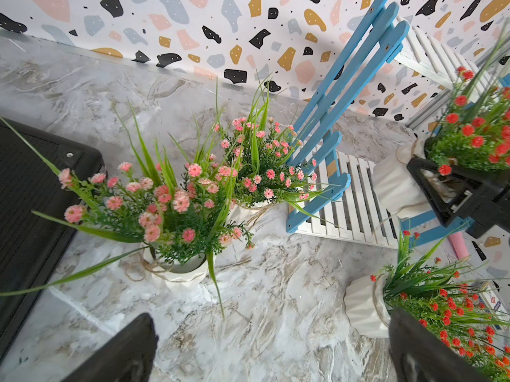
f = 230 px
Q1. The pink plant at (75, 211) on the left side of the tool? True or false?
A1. true

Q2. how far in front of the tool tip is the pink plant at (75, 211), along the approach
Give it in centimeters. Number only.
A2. 6.2

